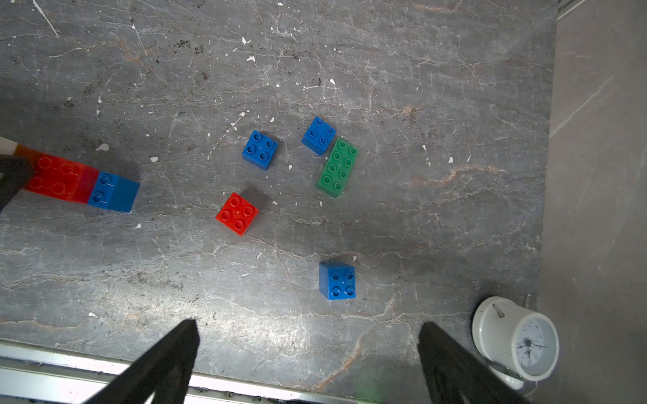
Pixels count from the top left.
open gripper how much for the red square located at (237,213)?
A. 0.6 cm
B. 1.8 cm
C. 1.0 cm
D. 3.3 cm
D.
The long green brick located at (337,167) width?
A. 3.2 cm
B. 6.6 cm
A.
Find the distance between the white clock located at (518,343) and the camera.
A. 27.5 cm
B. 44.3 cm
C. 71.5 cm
A.
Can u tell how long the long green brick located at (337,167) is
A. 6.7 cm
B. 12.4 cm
A.
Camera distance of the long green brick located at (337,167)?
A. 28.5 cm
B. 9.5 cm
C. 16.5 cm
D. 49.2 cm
A.
